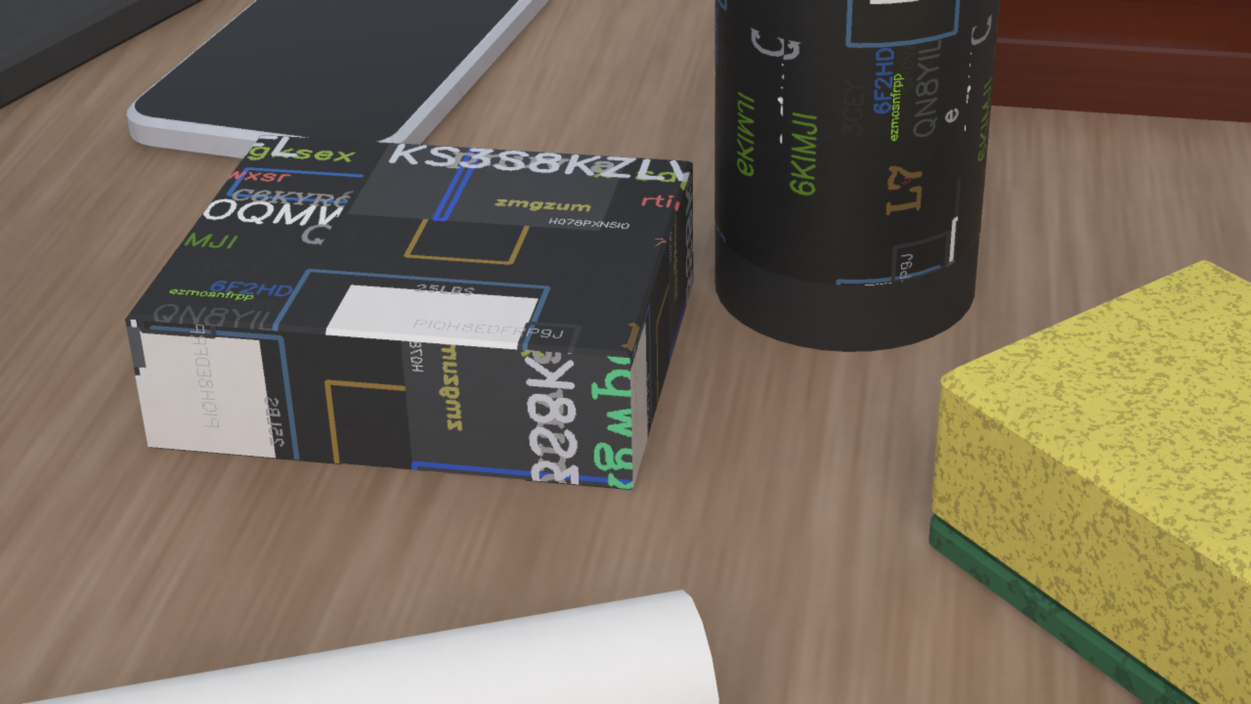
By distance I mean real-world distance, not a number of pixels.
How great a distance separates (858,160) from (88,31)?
0.23m

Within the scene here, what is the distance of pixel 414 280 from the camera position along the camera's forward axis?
359mm

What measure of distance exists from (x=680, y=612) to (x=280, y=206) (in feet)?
0.46

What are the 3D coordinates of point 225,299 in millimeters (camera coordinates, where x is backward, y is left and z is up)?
(-354, 71, 9)

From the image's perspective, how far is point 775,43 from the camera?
36.1cm

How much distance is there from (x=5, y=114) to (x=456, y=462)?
195mm

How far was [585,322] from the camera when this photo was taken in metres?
0.34

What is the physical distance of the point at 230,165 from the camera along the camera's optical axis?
1.515ft

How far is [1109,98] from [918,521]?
17.0 centimetres

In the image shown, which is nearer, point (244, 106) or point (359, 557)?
point (359, 557)

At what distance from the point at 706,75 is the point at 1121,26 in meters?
0.11

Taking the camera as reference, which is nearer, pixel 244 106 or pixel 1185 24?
pixel 244 106

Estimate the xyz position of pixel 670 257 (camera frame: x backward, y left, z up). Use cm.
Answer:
(-37.6, -0.9, 1.8)

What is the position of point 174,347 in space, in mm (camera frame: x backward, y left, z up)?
(-352, 79, 1)

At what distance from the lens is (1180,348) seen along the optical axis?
0.32 metres

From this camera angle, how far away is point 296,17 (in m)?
0.51

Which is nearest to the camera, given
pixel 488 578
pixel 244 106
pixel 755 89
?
pixel 488 578

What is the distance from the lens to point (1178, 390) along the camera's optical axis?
1.026 feet

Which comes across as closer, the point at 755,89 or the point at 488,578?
the point at 488,578

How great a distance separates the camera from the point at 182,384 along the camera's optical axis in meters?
0.36

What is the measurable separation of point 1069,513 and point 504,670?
90mm

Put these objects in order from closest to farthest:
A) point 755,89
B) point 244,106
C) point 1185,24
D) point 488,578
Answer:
point 488,578
point 755,89
point 244,106
point 1185,24

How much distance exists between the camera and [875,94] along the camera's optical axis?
0.36m
